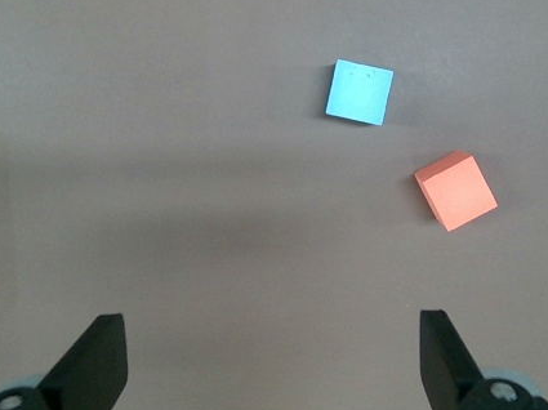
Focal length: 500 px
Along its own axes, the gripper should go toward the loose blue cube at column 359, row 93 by 70 millimetres right and 65 millimetres up.
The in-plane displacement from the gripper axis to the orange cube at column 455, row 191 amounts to 175 millimetres right and 40 millimetres down.
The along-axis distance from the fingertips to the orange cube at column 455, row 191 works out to 369 millimetres.
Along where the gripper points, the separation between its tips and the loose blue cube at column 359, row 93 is 374 millimetres.
